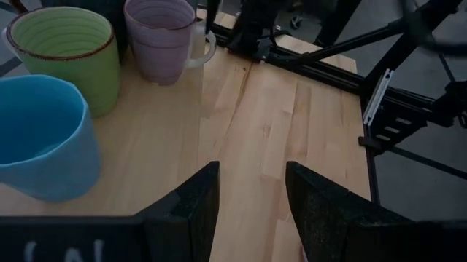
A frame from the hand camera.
Question: Work out how much the end effector should move sideways and vertically to point at the green mug at [59, 37]. Give it in centimetres. No need to be exact.
Answer: 19 left, 7 up

Question: Relative to my fingertips, how far to the side is the purple mug at [151, 29]? Give it in centimetres. No need to be exact.
Answer: 11 left

Question: Along the tool's pointing axis, how far past the tip is the green mug at [59, 37]? Give it in centimetres. No need to be exact. Just the number.
Answer: 16

Question: Is the blue mug at [55, 104] inside 33 centimeters of the manipulator's finger tips?
Answer: yep

Question: Looking at the wrist feed, should the fingers be moved up or down to point at the purple mug at [151, 29]?
Answer: up

Question: What is the projected distance from the fingertips to the purple mug at [151, 29] along the approach direction? Give it in centimetres. No need to be exact. Just the number.
Answer: 19

